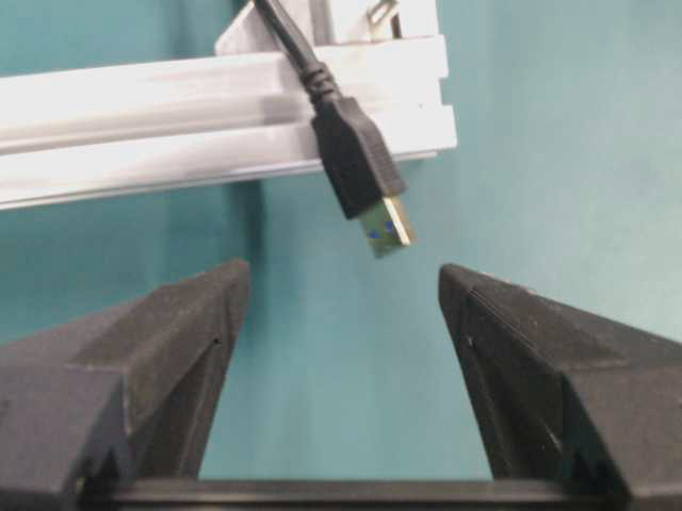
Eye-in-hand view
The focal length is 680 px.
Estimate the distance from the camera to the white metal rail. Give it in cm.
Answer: 17.2 cm
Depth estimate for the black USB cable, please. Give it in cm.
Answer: 15.4 cm
